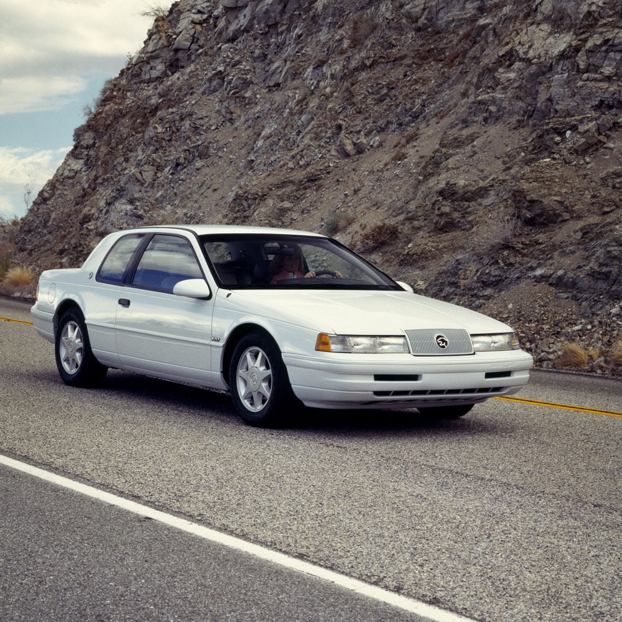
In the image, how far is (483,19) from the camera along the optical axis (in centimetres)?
2639

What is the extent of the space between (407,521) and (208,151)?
2969 cm

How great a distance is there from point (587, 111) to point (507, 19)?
6153 mm

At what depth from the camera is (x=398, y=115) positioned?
1055 inches

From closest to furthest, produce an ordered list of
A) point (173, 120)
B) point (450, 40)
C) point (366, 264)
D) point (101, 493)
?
point (101, 493) → point (366, 264) → point (450, 40) → point (173, 120)

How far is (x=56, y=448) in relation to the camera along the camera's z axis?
6.28 m

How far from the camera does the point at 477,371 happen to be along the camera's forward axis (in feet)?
22.9

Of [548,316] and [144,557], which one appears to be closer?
[144,557]

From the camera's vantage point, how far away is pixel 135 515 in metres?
4.76

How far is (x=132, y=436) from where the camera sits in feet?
22.2

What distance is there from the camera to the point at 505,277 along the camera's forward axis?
17.5 m

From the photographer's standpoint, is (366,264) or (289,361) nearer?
(289,361)

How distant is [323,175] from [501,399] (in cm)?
1815

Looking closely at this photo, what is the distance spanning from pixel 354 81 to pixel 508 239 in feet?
42.6

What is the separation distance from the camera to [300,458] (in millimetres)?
6184

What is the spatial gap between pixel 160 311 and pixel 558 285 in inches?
397

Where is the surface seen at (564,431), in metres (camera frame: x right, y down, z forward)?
(2.13, 1.02, 7.67)

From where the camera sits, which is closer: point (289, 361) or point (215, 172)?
point (289, 361)

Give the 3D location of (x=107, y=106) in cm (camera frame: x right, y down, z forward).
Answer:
(-889, -892, 3978)

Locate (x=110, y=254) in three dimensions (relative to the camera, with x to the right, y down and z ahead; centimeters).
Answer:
(-204, -57, 927)

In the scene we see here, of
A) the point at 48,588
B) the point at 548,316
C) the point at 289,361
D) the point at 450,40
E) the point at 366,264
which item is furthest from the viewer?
the point at 450,40

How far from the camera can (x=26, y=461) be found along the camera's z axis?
5.92 metres

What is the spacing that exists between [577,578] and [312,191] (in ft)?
76.4
